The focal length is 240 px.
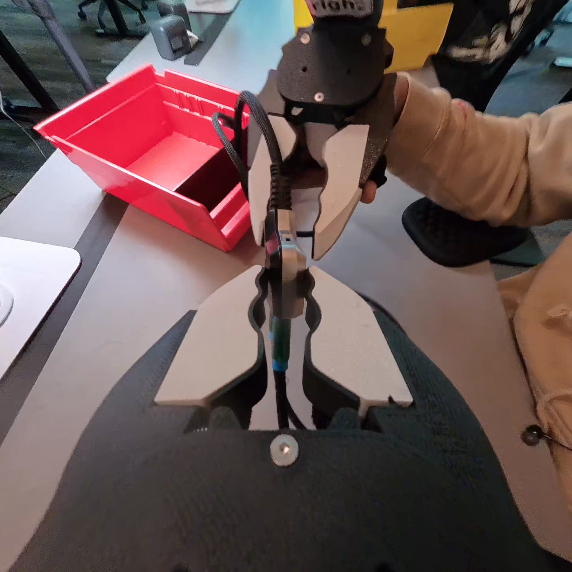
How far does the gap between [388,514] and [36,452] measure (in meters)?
0.359

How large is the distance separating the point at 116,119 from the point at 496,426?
2.177ft

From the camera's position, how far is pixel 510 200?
0.311 m

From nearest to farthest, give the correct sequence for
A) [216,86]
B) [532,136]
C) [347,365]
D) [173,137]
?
[347,365] → [532,136] → [216,86] → [173,137]

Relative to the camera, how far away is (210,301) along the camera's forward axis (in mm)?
99

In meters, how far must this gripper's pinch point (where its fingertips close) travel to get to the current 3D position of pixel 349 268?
0.219

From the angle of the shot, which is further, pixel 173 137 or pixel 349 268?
pixel 173 137

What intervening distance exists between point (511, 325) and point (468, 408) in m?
0.351

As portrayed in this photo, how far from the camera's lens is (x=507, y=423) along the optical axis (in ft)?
0.844

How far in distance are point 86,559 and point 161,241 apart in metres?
0.378

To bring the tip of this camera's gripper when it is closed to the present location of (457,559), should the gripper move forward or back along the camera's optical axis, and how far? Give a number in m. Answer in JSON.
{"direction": "back", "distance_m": 0.107}

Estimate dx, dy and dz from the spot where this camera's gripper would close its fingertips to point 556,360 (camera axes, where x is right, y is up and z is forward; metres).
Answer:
(0.287, -0.088, 0.111)

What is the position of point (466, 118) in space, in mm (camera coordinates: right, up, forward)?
(190, 177, 253)

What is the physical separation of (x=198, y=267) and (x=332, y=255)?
0.195 m

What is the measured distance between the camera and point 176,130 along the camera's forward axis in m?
0.475

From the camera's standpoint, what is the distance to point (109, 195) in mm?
405

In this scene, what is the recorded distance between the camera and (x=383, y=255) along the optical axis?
0.354m

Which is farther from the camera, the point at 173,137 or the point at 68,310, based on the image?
the point at 173,137

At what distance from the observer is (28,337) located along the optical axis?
11.44 inches

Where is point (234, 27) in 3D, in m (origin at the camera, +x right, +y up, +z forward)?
(-0.149, 0.745, 0.693)

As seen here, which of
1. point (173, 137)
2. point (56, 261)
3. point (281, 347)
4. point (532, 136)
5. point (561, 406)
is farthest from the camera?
point (173, 137)

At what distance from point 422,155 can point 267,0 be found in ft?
3.231

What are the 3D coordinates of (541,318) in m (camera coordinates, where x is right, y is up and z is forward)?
(0.286, -0.036, 0.268)

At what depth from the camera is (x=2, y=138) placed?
1.597 m

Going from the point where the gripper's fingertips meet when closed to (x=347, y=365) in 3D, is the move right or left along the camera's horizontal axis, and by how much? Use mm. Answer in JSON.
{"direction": "right", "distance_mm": 19}

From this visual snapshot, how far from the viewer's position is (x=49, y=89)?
1.889m

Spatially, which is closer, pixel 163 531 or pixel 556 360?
pixel 163 531
